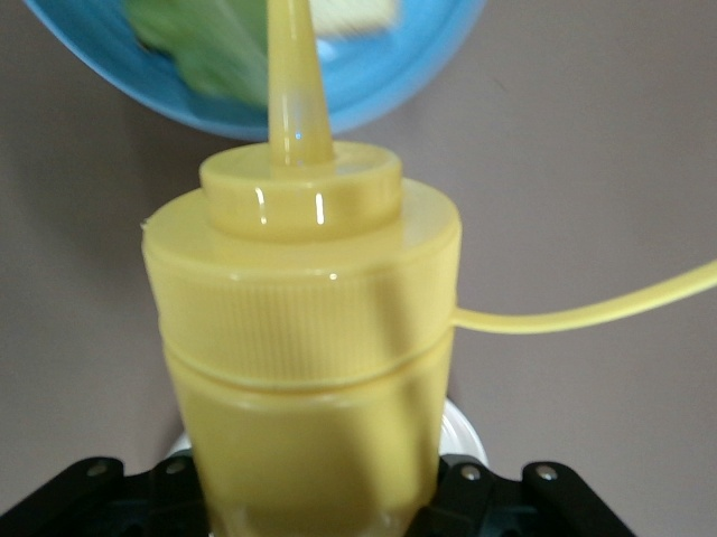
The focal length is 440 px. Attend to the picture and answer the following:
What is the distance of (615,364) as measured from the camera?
0.30 meters

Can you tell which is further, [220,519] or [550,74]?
[550,74]

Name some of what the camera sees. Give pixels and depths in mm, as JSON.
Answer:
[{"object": "blue plate", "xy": [381, 78], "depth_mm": 196}, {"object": "bottle", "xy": [303, 337], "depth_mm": 71}]

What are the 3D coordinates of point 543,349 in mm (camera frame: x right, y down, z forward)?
(121, 53, 286)

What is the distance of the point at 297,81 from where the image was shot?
0.555 feet

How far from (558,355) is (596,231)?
0.09 meters

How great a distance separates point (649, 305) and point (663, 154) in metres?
0.10

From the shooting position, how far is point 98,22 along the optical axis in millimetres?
171

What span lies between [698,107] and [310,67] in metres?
0.23

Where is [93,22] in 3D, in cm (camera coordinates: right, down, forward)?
(-10.6, -9.8, 17.0)

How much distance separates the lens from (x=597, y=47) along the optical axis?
0.23 m

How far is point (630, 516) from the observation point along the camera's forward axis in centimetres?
35.9

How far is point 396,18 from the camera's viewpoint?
0.19 m

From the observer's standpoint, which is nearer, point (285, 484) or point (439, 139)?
point (285, 484)

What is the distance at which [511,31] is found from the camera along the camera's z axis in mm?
219

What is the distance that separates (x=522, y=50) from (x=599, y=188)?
0.09m

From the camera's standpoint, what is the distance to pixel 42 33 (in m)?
0.18

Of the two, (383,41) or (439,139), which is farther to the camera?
(439,139)
